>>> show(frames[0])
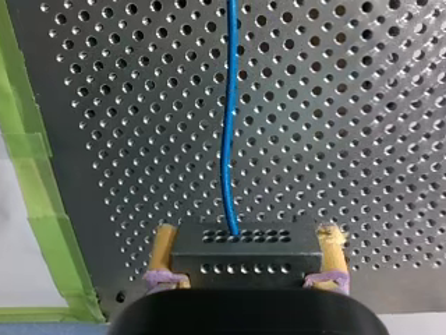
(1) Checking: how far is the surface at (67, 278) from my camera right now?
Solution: Approximately 47.0 centimetres.
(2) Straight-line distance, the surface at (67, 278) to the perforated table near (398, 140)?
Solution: Approximately 37.1 centimetres.
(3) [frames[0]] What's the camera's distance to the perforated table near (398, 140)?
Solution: Approximately 35.0 centimetres.
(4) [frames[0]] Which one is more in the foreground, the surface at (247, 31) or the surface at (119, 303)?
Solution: The surface at (247, 31).
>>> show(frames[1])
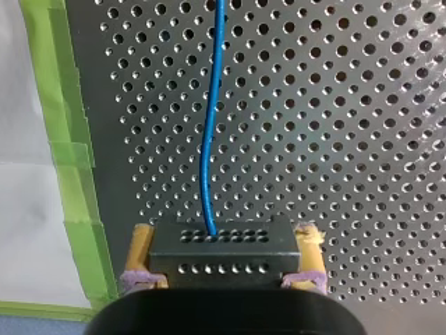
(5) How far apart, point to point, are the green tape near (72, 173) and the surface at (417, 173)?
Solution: Approximately 31.2 centimetres.
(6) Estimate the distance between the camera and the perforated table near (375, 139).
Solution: Approximately 34.4 centimetres.
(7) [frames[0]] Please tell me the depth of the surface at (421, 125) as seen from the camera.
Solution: Approximately 33.8 centimetres.
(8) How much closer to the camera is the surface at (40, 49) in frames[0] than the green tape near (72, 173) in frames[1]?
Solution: 5.5 centimetres.
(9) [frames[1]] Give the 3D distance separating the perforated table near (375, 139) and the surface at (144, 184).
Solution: Approximately 21.3 centimetres.
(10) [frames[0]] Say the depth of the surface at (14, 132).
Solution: Approximately 38.6 centimetres.
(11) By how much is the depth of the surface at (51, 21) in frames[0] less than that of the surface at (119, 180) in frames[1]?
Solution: 6.7 centimetres.
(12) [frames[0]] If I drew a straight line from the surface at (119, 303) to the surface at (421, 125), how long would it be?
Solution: Approximately 36.8 centimetres.
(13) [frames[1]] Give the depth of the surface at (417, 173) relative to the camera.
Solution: Approximately 35.6 centimetres.
